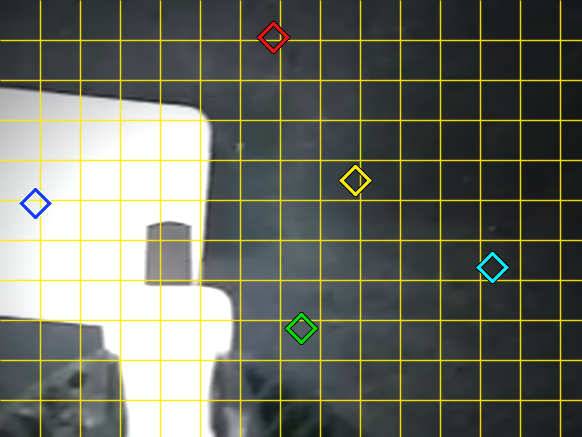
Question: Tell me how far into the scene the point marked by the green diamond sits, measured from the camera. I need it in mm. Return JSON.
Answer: {"result_mm": 176}

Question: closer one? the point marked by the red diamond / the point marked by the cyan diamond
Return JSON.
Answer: {"result": "point marked by the red diamond"}

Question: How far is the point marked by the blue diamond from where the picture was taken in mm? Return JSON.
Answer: {"result_mm": 142}

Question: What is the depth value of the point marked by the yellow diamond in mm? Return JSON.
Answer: {"result_mm": 161}

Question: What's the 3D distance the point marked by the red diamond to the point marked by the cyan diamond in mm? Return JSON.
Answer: {"result_mm": 54}

